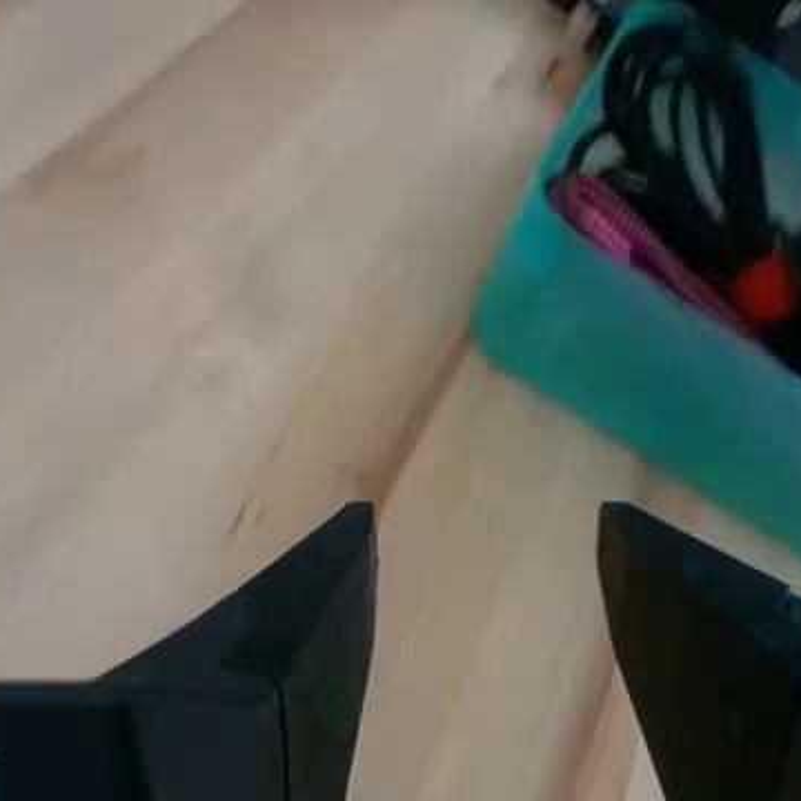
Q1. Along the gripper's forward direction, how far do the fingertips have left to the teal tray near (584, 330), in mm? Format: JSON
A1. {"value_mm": 101}

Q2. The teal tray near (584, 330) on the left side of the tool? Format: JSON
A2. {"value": false}

